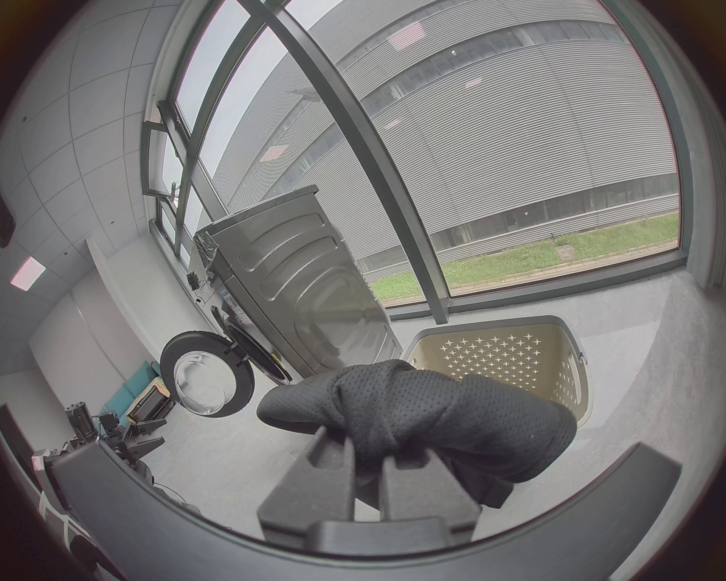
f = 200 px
measured depth of the surface at (495, 264) - 82.3 centimeters.
the surface at (198, 370) camera depth - 63.7 centimeters.
the surface at (292, 287) compared to the surface at (540, 218), nearer - The surface at (292, 287).
the surface at (305, 114) depth estimate - 76.0 centimeters.
the surface at (356, 193) depth estimate - 91.3 centimeters.
depth of the surface at (418, 304) - 113.5 centimeters.
